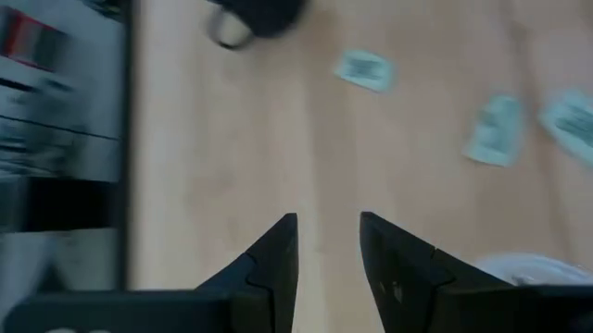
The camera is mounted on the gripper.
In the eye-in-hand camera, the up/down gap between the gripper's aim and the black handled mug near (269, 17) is 4.1 inches up.
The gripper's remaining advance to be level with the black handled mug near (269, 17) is 11.6 inches.
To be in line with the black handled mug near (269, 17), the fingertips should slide 1.8 inches left.
